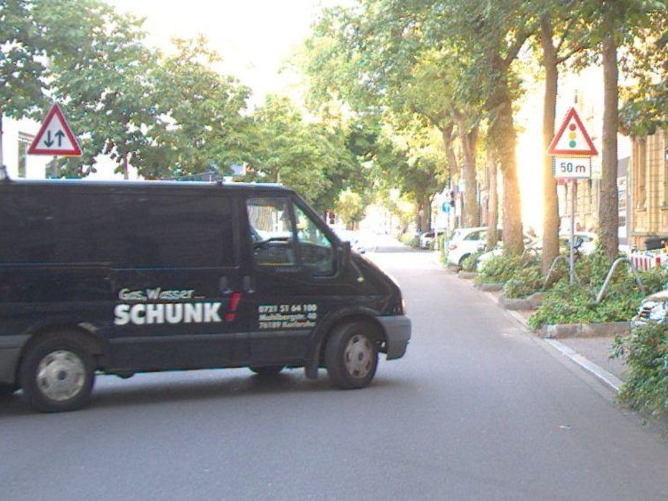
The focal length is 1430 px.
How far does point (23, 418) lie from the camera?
12668mm

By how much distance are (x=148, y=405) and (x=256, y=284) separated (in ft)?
4.72

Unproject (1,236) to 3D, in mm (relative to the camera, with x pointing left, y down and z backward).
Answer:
(2813, -112, -12499)

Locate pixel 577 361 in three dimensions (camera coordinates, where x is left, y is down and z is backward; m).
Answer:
(-2.98, 1.30, -17.38)

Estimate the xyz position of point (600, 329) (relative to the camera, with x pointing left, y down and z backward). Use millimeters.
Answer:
(-3840, 1086, -20508)

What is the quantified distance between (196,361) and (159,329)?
50cm

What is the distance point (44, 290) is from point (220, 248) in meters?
1.67

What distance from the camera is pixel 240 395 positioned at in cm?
1389

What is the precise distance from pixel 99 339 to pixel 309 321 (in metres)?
2.01

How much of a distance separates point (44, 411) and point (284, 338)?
2.31 meters

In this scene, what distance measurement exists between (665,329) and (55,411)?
546 cm

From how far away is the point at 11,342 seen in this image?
12.5 meters

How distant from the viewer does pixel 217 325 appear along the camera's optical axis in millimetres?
13359

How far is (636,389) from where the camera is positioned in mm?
12769

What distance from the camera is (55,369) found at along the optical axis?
41.8 feet

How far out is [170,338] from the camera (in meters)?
13.2

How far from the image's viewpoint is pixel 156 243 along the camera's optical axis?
13.2m

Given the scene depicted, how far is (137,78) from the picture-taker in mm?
29500
